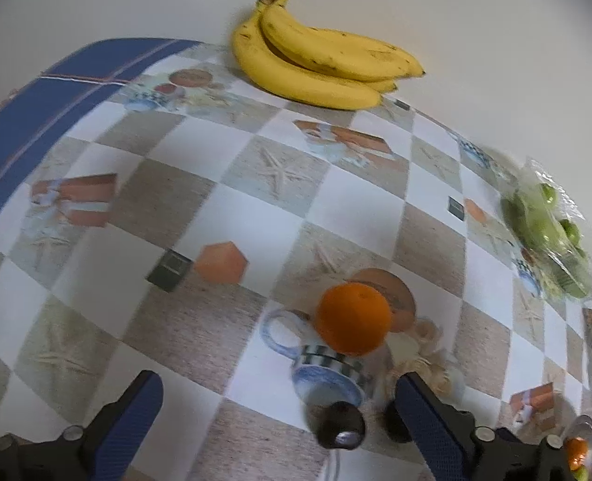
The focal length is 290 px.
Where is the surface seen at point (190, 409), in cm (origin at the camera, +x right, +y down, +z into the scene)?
(-5.5, 8.6, 12.2)

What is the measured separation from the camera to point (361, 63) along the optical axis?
0.242 metres

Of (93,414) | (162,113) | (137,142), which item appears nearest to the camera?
(93,414)

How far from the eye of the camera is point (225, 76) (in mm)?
284

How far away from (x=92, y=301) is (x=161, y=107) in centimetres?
19.4

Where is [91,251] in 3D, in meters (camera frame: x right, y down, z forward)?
(-0.133, 0.002, 0.153)

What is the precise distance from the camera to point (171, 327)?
5.59 inches

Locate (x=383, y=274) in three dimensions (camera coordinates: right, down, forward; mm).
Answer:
(60, 22, 187)

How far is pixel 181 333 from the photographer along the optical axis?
14.2cm

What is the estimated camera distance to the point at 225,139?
22.3cm

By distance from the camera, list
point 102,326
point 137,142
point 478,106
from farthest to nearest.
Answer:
point 478,106, point 137,142, point 102,326

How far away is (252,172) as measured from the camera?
8.20 inches

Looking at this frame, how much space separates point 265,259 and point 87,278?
0.116 m

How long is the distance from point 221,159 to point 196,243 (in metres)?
0.075

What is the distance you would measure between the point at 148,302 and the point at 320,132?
202 millimetres

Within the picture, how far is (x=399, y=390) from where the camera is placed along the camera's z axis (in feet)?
0.323

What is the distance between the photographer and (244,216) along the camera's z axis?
0.615 ft

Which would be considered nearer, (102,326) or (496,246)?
(102,326)

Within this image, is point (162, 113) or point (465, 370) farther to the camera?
point (162, 113)

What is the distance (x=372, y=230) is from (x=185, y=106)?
20.5 cm

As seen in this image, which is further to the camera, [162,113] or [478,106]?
[478,106]

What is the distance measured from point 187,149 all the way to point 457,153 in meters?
0.300

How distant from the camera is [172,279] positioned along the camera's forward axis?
156 millimetres
